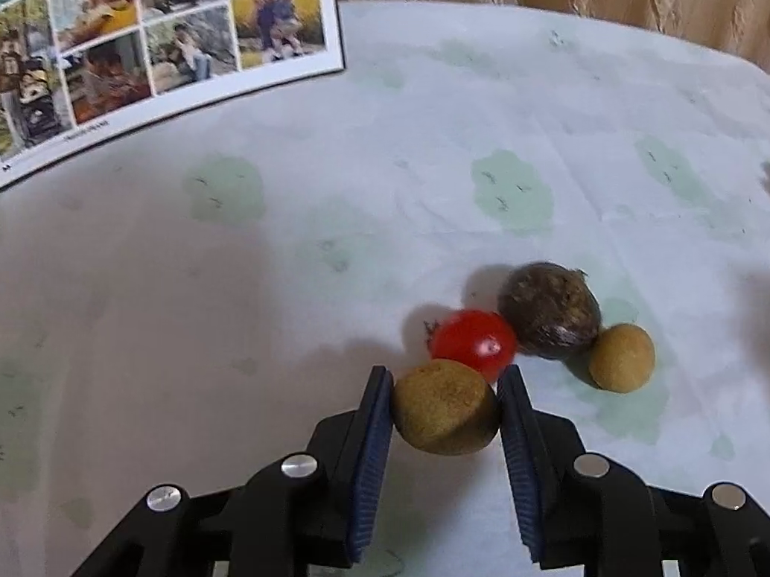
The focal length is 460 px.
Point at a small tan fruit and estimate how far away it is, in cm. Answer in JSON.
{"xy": [622, 357], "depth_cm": 15.1}
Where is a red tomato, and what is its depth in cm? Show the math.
Location: (474, 341)
Endpoints: (435, 323), (514, 357)
Size in pixels = √((514 − 435)² + (357 − 323)²) = 86 px
Actual size ≈ 2.9 cm
Distance from the camera = focal length × actual size / size in pixels = 460 × 2.9 / 86 = 15.5 cm
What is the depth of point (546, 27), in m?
0.417
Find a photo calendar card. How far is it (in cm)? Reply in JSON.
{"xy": [153, 39], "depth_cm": 23.9}
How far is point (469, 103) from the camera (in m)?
0.305
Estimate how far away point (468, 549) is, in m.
0.119
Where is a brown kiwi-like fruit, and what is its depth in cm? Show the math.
Location: (444, 406)
Endpoints: (443, 360), (443, 455)
Size in pixels = 455 − 360 = 95 px
Actual size ≈ 2.4 cm
Distance from the camera = focal length × actual size / size in pixels = 460 × 2.4 / 95 = 11.6 cm
